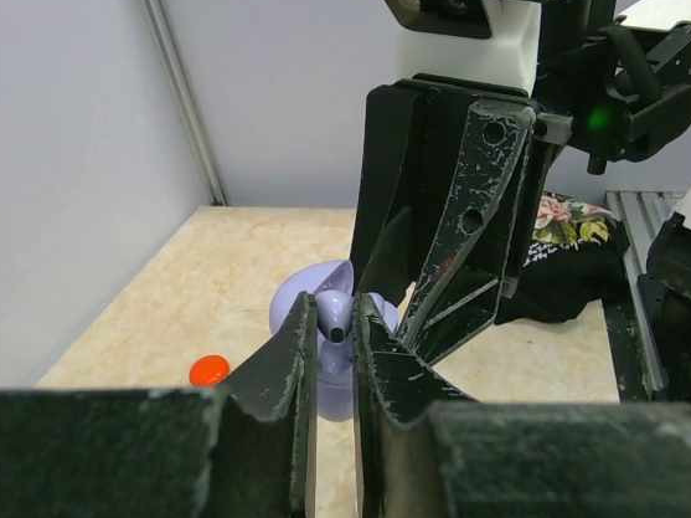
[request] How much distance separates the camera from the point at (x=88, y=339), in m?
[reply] About 0.696 metres
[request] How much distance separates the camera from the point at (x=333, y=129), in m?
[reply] About 0.852 metres
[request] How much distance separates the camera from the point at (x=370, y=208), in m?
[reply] About 0.200 metres
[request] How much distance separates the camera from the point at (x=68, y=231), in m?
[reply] About 0.686 metres
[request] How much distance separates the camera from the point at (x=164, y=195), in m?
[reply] About 0.875 metres
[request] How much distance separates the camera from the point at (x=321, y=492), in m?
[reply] About 0.467 metres
